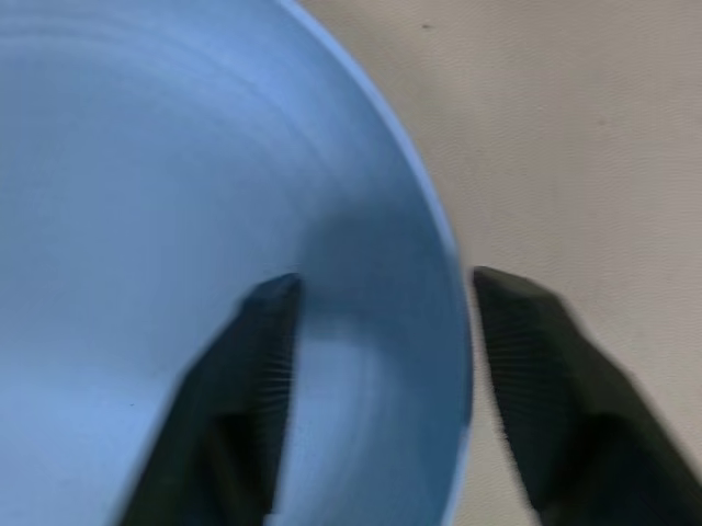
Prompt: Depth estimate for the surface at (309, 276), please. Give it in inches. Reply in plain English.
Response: The depth of the surface at (309, 276) is 4.2 inches.

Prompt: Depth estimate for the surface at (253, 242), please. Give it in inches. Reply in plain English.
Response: The depth of the surface at (253, 242) is 4.2 inches.

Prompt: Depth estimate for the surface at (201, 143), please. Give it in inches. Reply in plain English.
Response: The depth of the surface at (201, 143) is 4.1 inches.

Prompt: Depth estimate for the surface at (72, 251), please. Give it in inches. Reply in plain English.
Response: The depth of the surface at (72, 251) is 4.2 inches.

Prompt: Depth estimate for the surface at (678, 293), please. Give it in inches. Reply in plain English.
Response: The depth of the surface at (678, 293) is 4.5 inches.

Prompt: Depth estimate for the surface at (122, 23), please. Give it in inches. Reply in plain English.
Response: The depth of the surface at (122, 23) is 3.9 inches.

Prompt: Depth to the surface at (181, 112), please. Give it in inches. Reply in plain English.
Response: The surface at (181, 112) sits 4.1 inches from the camera.

